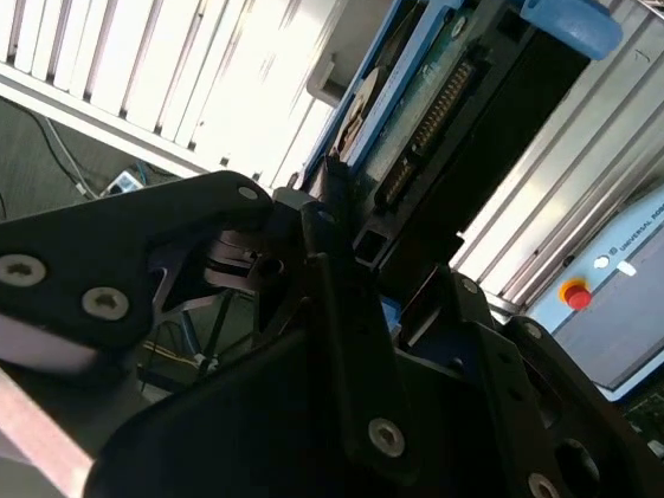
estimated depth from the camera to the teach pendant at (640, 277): 22.5 inches
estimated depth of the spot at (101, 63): 19.3 inches
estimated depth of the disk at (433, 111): 4.7 inches
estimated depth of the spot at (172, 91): 19.9 inches
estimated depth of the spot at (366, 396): 2.8 inches
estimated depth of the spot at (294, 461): 2.5 inches
